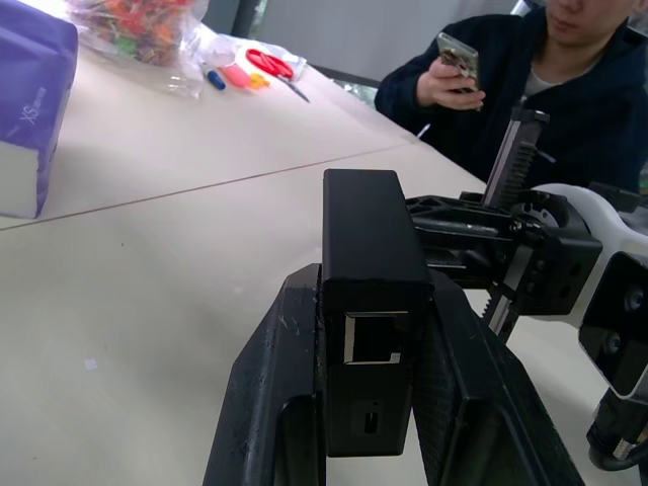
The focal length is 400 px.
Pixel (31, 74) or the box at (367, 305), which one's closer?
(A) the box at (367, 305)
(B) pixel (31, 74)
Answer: A
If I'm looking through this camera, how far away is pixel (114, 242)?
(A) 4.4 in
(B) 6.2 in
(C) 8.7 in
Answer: C
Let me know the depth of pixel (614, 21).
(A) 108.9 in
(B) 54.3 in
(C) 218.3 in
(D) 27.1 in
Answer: D
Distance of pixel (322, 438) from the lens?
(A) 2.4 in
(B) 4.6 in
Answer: A
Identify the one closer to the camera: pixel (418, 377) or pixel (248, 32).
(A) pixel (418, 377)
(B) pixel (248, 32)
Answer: A
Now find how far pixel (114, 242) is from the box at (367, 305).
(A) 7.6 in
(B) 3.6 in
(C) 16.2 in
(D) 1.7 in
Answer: A
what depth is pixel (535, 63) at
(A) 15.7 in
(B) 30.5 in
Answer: B
